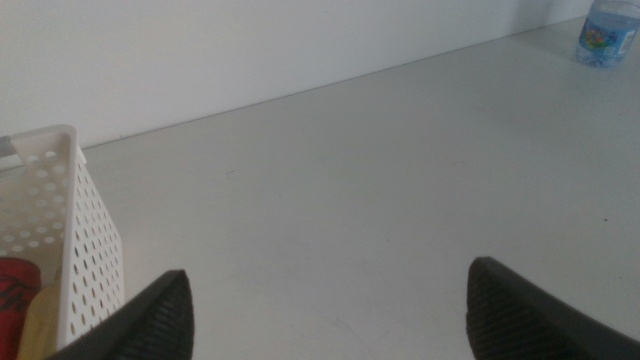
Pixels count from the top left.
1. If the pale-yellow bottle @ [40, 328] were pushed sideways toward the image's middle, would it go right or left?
right
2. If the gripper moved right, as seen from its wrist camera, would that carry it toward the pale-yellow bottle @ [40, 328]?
no
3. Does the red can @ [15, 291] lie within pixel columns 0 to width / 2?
yes
